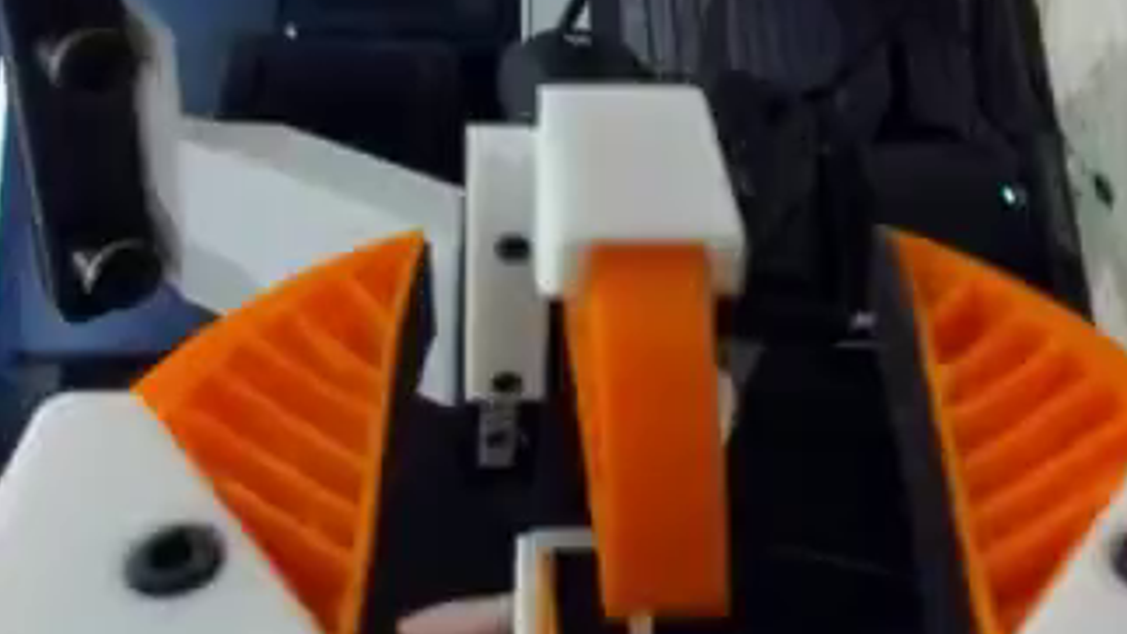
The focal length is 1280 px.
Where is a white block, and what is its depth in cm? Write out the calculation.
Location: (635, 183)
Endpoints: (534, 191), (730, 187)
Span in pixels = √((730 − 534)² + (191 − 187)²) = 196 px
Physical span ≈ 3.5 cm
Distance = focal length × physical span ÷ span in pixels = 1280 × 3.5 ÷ 196 = 22.9 cm
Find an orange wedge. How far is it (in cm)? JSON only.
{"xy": [652, 450], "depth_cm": 20.6}
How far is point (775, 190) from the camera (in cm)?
35.6
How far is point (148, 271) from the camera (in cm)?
34.8
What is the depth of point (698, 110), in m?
0.253
